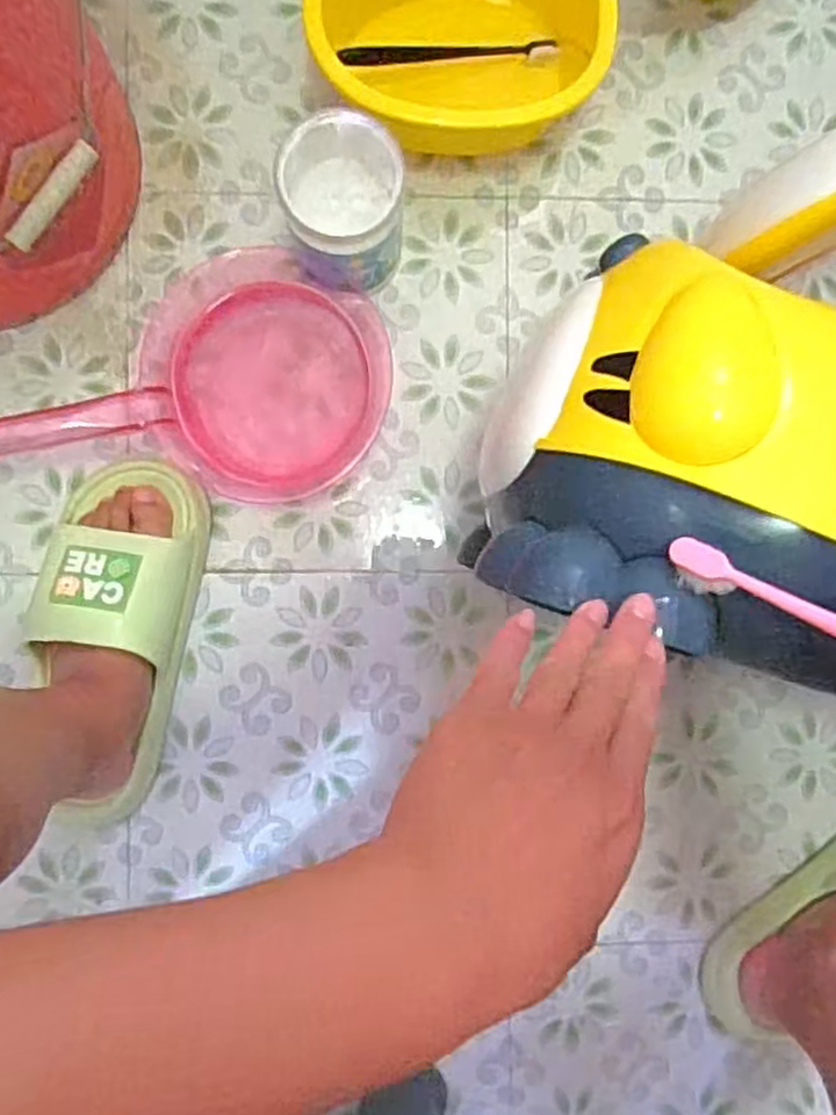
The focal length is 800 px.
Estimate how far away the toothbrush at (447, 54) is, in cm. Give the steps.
Opposite edges: (337, 57), (557, 49)
Actual span across the view ≈ 17.0 cm
Span in the image = √((557 - 337)² + (57 - 49)²) = 220 px
Distance from the camera = focal length × actual span / span in the image = 800 × 17.0 / 220 = 61.8 cm
